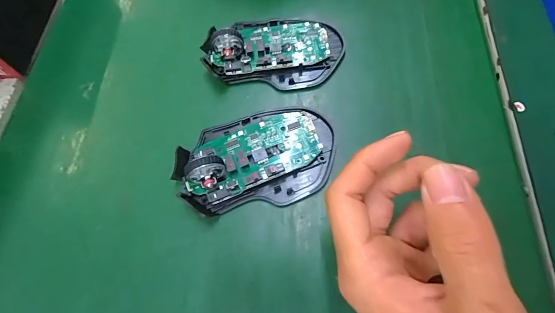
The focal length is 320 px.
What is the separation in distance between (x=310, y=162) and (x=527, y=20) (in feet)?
0.746

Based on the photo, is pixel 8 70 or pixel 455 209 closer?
pixel 455 209

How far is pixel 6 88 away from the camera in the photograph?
27.6cm

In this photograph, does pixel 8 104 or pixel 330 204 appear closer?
pixel 330 204

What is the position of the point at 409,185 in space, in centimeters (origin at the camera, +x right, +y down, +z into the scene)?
(6.7, 1.5, 16.5)

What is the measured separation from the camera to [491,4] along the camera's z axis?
0.289m

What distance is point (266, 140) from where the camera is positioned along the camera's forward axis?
237 millimetres

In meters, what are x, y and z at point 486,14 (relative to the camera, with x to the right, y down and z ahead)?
(0.185, -0.126, 0.284)

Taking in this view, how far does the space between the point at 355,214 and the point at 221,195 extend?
0.326ft

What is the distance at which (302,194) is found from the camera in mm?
225

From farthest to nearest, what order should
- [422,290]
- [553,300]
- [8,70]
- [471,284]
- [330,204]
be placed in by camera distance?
[8,70] > [553,300] > [330,204] > [422,290] > [471,284]

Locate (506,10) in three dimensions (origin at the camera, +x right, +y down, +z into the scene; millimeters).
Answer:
(202, -128, 282)

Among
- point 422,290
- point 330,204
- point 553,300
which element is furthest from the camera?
point 553,300

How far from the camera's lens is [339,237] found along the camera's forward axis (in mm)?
147

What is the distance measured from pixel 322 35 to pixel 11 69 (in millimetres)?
269

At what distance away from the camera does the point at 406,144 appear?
153 mm

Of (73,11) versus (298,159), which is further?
(73,11)

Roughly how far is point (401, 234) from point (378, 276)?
45 mm

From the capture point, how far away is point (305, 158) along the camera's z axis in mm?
230

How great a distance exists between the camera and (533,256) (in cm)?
22.3

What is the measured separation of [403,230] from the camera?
172 millimetres

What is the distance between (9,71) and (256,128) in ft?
0.733

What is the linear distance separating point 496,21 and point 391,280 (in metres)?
0.264
